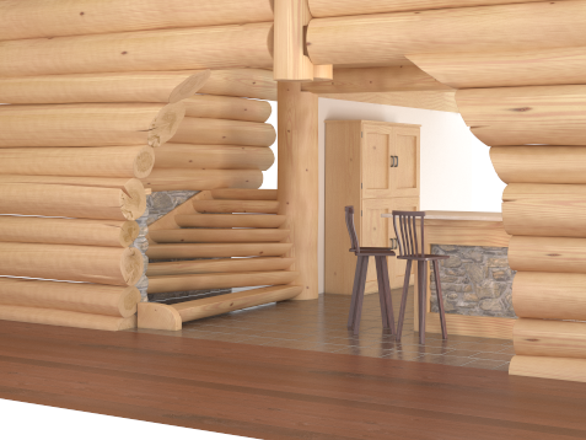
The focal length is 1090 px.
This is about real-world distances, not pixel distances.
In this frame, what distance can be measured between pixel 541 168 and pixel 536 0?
4.78 ft

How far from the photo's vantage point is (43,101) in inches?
490

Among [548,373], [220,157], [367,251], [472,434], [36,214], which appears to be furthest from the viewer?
[220,157]

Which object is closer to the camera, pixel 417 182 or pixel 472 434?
pixel 472 434

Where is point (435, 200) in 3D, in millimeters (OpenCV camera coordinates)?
(2397, -320, 18215)

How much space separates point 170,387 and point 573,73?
4.20 meters

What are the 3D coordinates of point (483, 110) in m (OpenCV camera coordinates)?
(1.65, -0.95, 9.32)

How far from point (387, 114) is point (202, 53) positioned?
6.13m

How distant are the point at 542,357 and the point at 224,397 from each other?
278cm

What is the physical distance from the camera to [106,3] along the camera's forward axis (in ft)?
38.4

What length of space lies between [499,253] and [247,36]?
341cm

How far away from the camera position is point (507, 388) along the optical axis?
8644 mm

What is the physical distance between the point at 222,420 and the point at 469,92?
3.74 metres

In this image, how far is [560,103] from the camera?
8956 mm

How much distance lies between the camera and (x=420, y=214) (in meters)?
10.8

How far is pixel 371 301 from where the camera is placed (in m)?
14.3

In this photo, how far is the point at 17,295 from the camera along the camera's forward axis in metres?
12.6

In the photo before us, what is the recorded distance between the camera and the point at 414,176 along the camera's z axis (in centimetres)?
1628

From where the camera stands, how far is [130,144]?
11852 millimetres

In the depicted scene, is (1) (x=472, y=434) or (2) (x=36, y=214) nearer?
(1) (x=472, y=434)

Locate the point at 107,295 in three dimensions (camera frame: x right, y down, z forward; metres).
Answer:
(-1.98, 0.81, 11.87)

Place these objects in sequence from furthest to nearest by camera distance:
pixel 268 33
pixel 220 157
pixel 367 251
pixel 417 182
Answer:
pixel 417 182
pixel 220 157
pixel 367 251
pixel 268 33

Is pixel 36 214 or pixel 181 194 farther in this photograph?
pixel 181 194
